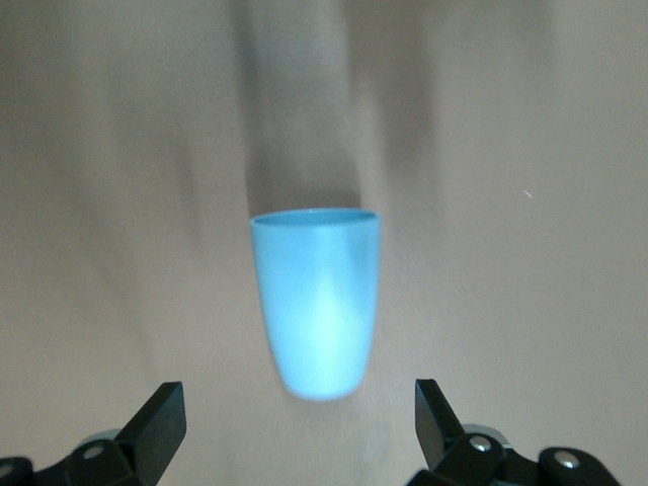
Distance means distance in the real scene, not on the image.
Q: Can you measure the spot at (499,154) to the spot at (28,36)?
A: 32.5 cm
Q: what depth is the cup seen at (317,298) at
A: 21.9 cm
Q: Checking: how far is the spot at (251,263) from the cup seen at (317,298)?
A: 7.8 cm
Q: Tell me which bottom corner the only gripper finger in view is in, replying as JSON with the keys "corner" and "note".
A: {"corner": null, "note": "There are two gripper fingers in view, one at the bottom left and one at the bottom right."}
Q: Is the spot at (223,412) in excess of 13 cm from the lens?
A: yes
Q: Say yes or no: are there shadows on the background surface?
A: Yes, there are shadows
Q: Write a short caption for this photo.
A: Blue cup on a pale surface
